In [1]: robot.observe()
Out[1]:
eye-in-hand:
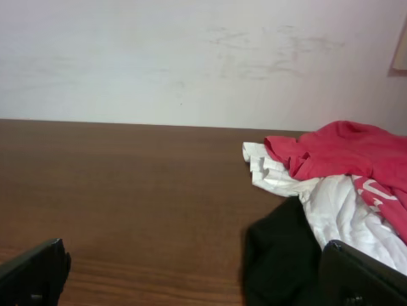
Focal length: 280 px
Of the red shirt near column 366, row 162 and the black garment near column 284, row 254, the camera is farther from the red shirt.
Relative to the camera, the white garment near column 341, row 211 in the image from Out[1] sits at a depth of 34.7 centimetres.
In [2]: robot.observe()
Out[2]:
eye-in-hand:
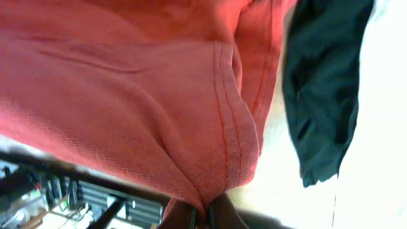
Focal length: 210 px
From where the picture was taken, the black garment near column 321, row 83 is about 27.3 centimetres away.
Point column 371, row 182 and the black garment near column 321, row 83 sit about 18.1 centimetres from each other.
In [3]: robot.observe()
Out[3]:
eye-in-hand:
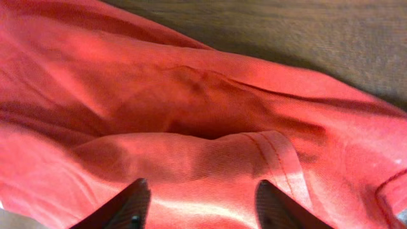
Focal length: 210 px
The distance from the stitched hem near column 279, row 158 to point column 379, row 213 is 6.7 centimetres.
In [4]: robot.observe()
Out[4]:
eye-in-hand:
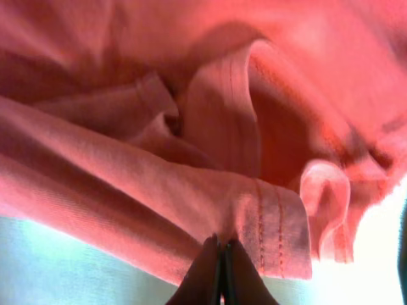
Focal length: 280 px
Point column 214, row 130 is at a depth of 14.8 centimetres.
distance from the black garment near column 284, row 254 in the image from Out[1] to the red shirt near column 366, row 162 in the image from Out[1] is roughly 22.5 centimetres
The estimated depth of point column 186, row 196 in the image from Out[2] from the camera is 7.3 centimetres.
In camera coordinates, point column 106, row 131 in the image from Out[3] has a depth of 17.8 centimetres.
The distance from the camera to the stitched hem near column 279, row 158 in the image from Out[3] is 12.3 centimetres.
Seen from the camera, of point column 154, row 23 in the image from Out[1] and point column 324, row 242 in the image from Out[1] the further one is point column 154, row 23 in the image from Out[1].
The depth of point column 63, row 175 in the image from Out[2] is 47.2 centimetres.
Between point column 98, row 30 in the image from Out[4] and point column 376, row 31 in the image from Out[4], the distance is 13.7 centimetres.
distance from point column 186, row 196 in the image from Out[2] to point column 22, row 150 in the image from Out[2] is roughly 62.2 centimetres
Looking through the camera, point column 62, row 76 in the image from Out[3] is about 18.2 centimetres away.
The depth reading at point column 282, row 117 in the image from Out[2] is 32.3 centimetres.
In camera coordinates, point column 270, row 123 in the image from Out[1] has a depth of 61.7 centimetres.
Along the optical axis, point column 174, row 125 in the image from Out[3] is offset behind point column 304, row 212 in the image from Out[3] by 9.6 centimetres.
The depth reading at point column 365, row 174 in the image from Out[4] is 13.8 centimetres.
